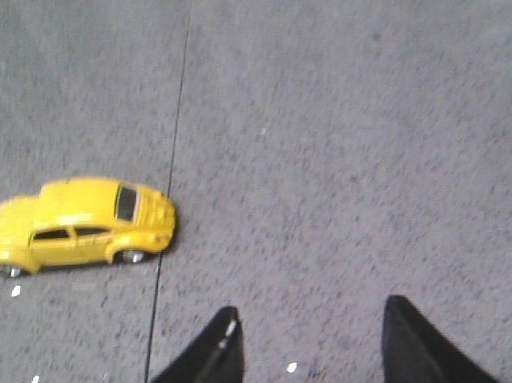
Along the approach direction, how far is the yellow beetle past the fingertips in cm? 14.9 centimeters
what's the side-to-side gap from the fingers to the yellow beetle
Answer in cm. 12.6 centimeters to the left
